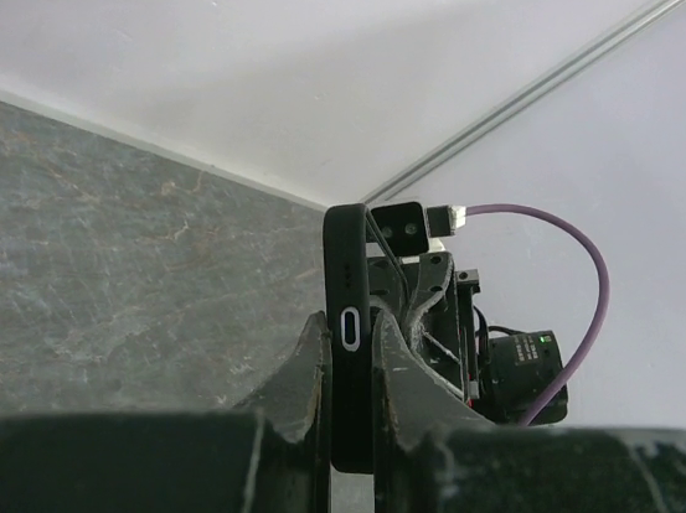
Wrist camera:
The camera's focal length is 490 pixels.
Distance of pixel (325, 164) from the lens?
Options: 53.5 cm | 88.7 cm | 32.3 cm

88.7 cm

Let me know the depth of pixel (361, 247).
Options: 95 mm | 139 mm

139 mm

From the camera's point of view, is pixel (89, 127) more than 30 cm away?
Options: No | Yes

Yes

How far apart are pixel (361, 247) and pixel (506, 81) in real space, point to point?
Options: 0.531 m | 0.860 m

0.860 m

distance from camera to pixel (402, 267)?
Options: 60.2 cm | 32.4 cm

32.4 cm

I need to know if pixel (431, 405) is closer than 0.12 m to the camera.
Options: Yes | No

Yes

